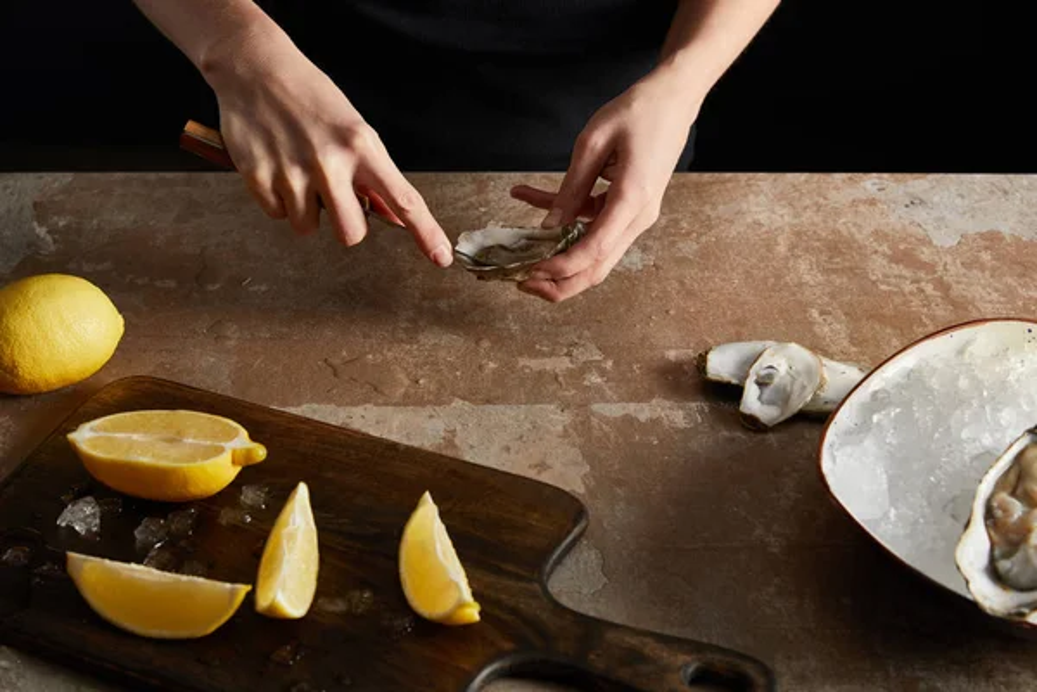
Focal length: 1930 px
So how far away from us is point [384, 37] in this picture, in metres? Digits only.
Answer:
1.180
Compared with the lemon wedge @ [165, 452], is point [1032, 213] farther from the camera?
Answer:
Yes.
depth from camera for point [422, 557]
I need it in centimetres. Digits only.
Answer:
90.2
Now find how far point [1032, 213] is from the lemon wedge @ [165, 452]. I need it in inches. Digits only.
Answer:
21.2
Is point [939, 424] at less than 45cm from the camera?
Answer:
No.
